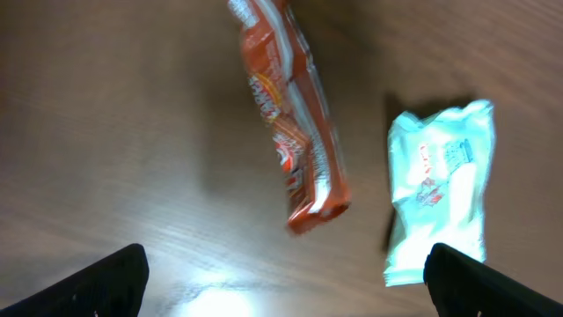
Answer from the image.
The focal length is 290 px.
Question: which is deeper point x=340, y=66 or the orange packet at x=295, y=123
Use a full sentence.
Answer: Of the two, point x=340, y=66 and the orange packet at x=295, y=123, the farther is point x=340, y=66.

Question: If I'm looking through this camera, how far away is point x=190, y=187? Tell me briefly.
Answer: By my estimate, point x=190, y=187 is 19.5 cm from the camera.

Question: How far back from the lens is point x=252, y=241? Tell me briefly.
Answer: Point x=252, y=241 lies at roughly 20.4 cm from the camera.

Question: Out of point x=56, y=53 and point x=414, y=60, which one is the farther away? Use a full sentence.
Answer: Out of point x=56, y=53 and point x=414, y=60, the one further from the camera is point x=414, y=60.

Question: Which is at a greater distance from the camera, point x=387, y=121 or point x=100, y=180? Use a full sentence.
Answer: Comparing how far point x=387, y=121 and point x=100, y=180 are from the camera, the farther is point x=387, y=121.

